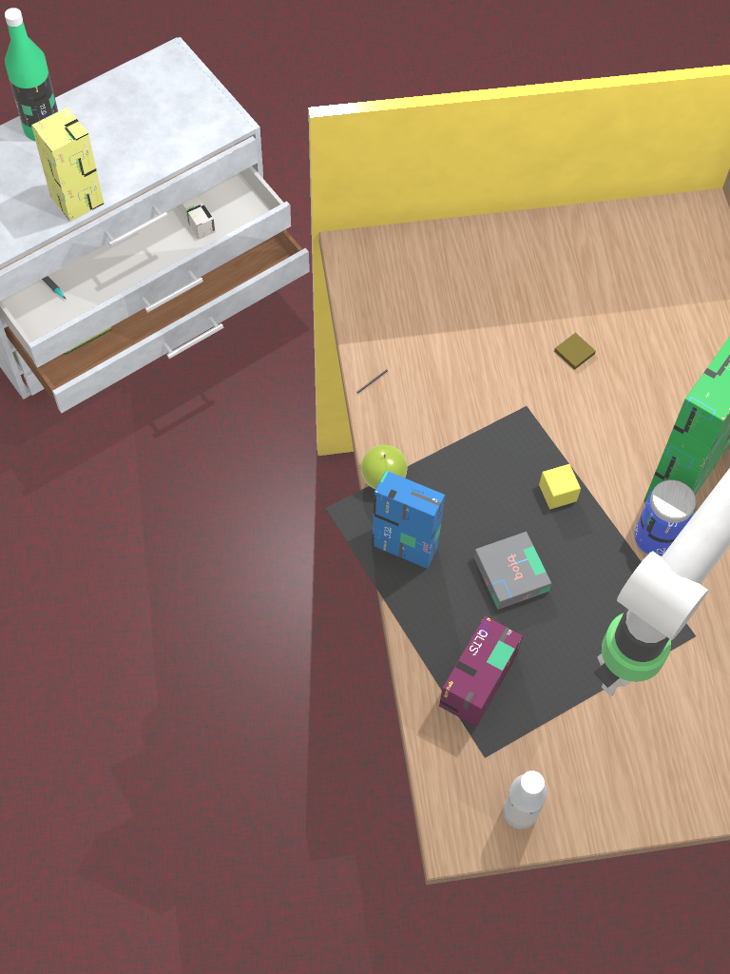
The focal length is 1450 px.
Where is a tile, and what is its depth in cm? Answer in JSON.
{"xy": [574, 351], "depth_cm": 230.2}
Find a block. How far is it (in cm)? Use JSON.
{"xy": [559, 486], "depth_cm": 214.8}
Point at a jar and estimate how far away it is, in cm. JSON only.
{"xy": [664, 516], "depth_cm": 203.7}
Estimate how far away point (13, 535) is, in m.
2.986
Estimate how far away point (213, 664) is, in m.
2.863
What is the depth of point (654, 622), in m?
1.468
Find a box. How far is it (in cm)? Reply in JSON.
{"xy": [407, 518], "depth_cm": 202.1}
